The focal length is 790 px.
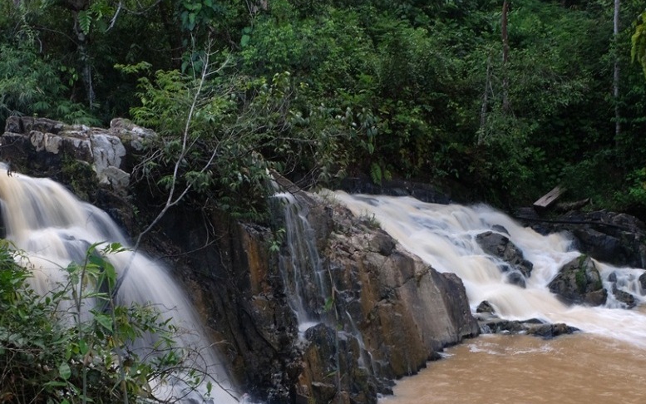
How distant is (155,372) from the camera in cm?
377

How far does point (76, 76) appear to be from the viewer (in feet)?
42.8

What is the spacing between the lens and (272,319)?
8777mm

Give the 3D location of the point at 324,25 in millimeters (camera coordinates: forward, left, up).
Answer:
(14948, -36, 3298)

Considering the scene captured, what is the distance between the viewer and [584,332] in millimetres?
12042

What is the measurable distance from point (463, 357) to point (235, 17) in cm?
699

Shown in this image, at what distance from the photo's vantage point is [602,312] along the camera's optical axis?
13.4 m

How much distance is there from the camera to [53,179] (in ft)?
27.9

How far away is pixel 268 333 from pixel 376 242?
2.79 meters

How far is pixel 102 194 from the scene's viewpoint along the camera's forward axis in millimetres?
8575

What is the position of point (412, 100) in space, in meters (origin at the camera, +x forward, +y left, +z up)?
(17.29, -1.96, 2.22)

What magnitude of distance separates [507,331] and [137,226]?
624cm

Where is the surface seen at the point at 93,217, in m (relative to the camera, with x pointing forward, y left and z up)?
(8.33, 2.41, -0.17)

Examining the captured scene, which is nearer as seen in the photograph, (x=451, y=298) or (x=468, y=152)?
(x=451, y=298)

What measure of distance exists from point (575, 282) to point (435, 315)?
3899 millimetres

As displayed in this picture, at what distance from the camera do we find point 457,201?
1726 cm

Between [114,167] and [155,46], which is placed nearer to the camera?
[114,167]

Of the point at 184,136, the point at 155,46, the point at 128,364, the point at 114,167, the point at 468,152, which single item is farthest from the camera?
the point at 468,152

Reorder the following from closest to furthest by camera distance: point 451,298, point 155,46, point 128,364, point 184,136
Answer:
point 128,364 < point 184,136 < point 451,298 < point 155,46

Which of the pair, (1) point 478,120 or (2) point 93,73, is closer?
(2) point 93,73

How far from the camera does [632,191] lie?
18764 millimetres

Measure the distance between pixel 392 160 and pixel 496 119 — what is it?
8.26 feet

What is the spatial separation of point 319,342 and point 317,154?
2.62 metres
